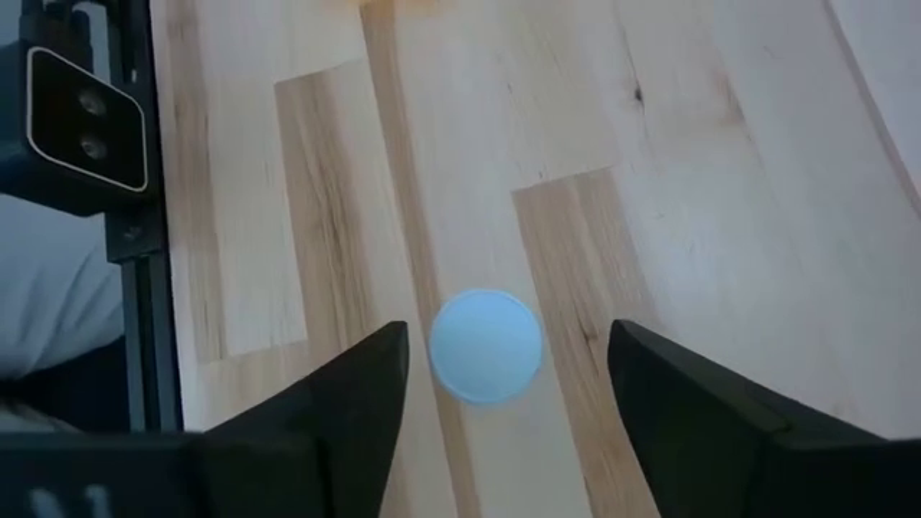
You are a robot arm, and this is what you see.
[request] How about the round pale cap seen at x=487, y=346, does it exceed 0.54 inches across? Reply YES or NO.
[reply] YES.
